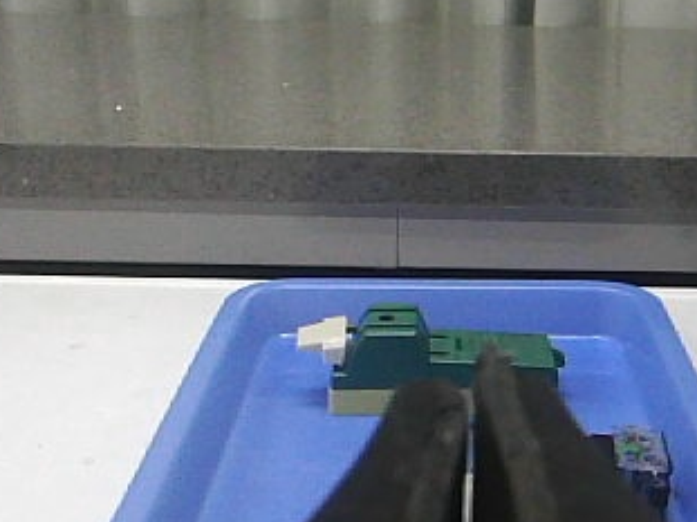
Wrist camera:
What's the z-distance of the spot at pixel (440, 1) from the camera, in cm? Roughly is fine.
132 centimeters

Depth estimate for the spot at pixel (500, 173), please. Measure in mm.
736 millimeters

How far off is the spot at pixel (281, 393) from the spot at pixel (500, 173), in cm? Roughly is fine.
23 centimeters

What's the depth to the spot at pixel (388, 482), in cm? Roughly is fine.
10 centimeters

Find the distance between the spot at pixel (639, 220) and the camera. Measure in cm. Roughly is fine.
74 centimeters

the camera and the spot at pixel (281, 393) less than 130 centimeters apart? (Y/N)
Y

